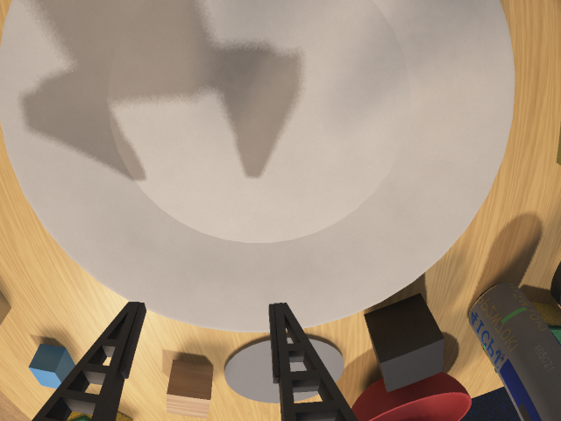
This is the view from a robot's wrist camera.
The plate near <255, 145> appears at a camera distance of 16.9 cm.
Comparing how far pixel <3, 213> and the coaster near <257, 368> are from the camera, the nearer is pixel <3, 213>.
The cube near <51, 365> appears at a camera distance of 22.2 cm.
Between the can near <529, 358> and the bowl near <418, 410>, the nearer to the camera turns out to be the can.
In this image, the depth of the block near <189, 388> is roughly 23.2 cm.
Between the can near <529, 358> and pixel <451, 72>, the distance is 19.1 cm.
